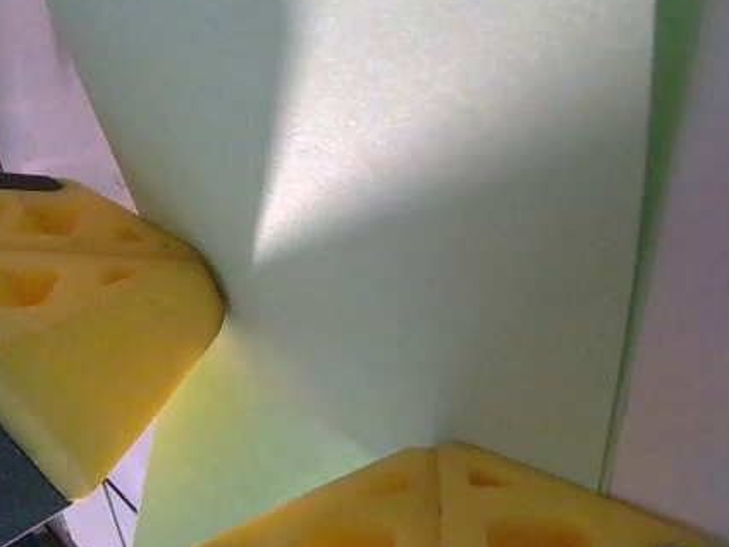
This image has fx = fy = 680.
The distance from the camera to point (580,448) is 3 inches.
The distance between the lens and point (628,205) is 2 inches.
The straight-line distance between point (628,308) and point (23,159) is 7 inches.
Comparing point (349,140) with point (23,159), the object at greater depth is point (23,159).
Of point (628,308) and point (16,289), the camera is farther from point (16,289).
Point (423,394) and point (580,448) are 1 inch apart.
